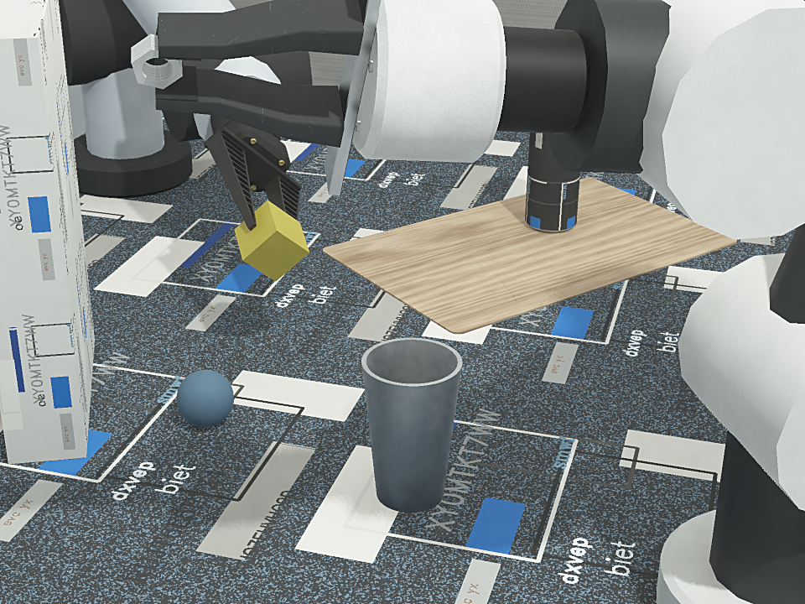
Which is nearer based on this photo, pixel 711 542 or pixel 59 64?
pixel 711 542

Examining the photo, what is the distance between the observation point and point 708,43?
0.53 metres

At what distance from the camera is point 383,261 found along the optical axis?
1245 mm

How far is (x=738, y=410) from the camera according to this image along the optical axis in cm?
68.8

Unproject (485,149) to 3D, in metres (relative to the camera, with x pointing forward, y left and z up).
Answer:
(0.564, -0.036, 0.067)

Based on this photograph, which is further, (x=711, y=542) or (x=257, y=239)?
(x=257, y=239)

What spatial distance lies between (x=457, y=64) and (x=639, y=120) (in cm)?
8.6

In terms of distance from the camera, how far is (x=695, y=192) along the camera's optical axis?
561 mm

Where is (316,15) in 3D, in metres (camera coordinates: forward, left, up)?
(0.536, 0.036, 0.119)

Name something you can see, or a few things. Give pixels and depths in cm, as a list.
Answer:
- nut [156, 72]: 55.2 cm
- cup [411, 419]: 83.6 cm

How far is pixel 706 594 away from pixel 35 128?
0.50 meters

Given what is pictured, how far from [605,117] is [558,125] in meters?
0.03

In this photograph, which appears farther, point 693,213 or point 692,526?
point 692,526

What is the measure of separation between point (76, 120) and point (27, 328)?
303.2cm

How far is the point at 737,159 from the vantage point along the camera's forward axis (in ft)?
1.83

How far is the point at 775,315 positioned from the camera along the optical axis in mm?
687

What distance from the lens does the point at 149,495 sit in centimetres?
89.3

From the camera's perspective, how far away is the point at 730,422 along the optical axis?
704 mm
